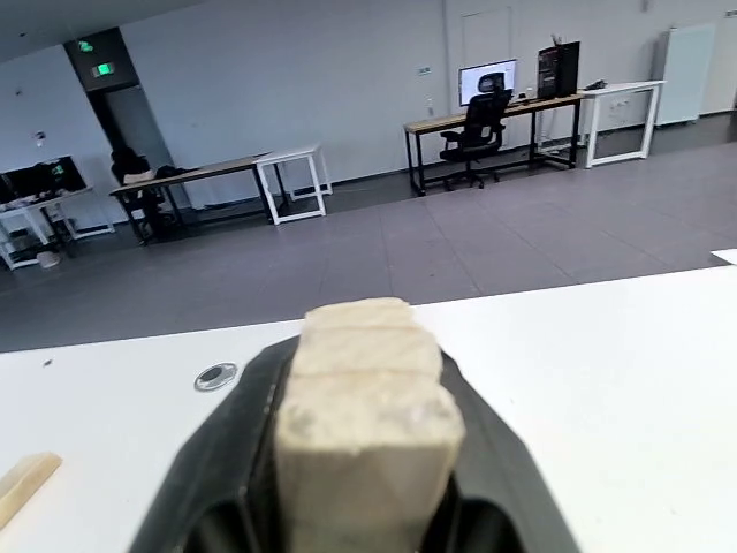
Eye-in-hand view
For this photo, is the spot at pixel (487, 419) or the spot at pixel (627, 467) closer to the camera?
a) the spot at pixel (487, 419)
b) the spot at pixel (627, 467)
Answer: a
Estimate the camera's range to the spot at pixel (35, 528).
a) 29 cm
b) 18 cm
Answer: a
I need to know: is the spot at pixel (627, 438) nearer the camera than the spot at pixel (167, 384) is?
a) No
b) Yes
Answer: b
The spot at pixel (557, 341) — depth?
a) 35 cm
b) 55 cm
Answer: a
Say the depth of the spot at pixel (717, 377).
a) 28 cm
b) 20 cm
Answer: a
